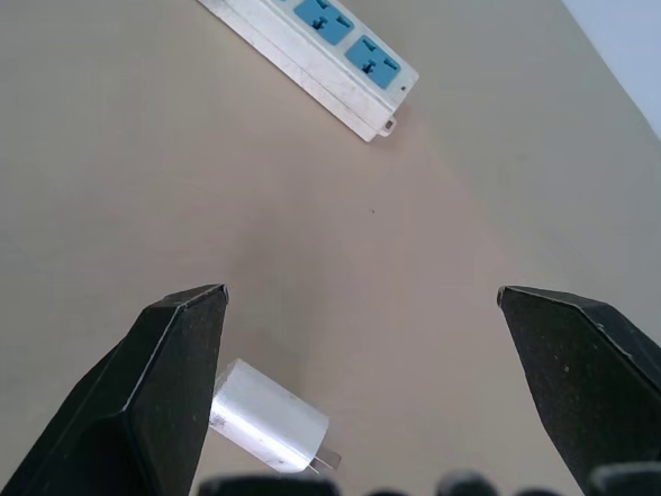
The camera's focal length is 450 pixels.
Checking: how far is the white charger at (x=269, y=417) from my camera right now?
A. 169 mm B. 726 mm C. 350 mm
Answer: A
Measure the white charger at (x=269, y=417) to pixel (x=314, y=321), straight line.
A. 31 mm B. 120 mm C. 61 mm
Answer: C
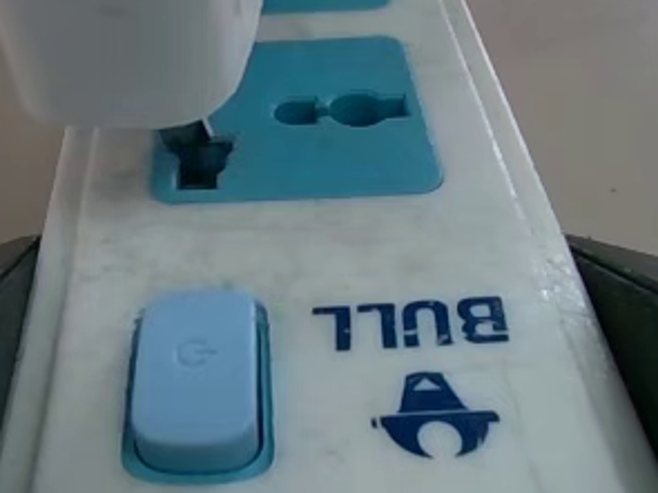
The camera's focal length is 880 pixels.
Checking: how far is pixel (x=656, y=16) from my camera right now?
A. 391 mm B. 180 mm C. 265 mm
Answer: B
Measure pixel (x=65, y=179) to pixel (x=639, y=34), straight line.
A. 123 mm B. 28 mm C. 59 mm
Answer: A
